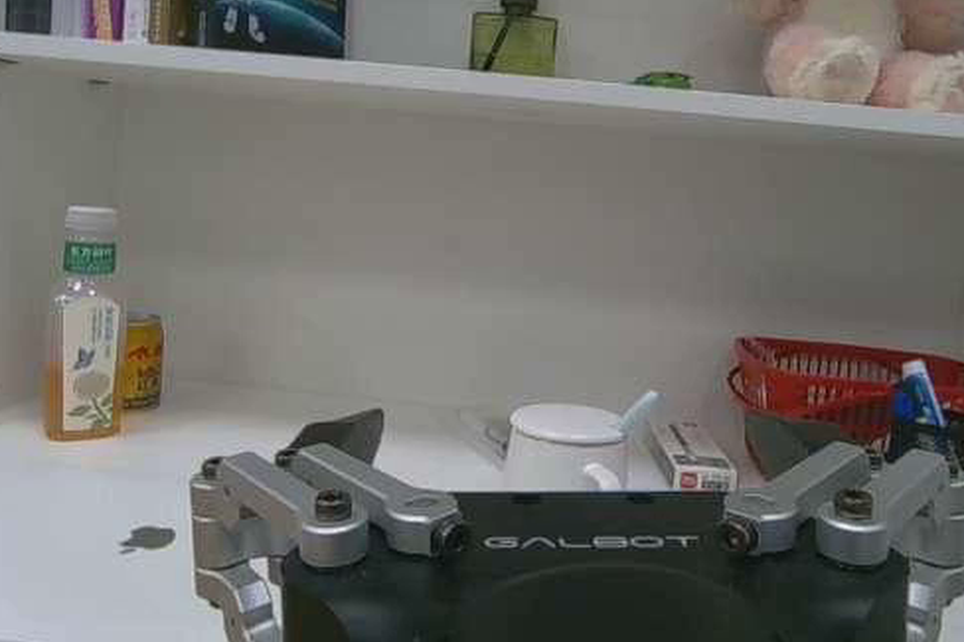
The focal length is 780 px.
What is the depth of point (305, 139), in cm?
85.4
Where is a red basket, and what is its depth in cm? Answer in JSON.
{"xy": [785, 378], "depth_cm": 68.0}
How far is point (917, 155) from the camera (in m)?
0.770
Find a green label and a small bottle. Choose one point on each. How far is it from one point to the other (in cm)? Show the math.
Green label: pixel (81, 255), depth ≈ 66.1 cm
Small bottle: pixel (85, 313), depth ≈ 65.5 cm
Gap in the image plane ≈ 4.9 cm
Depth gap = 66.1 − 65.5 = 0.6 cm
Total distance = √(gap in the image plane² + depth gap²) = √(4.9² + 0.6²) = 4.9 cm
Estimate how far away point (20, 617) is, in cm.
39.4
